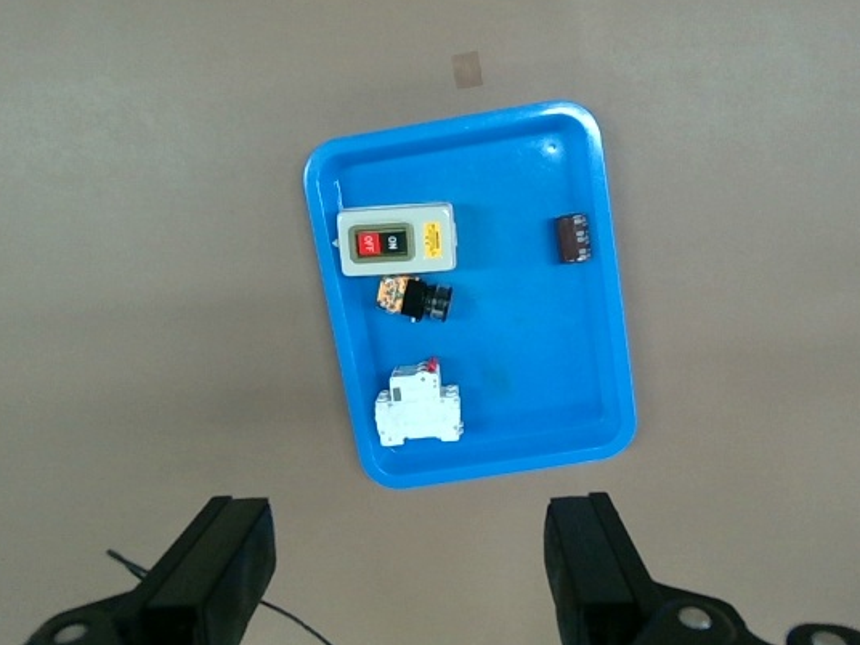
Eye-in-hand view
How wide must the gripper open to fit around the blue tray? I'd say 10.3 inches.
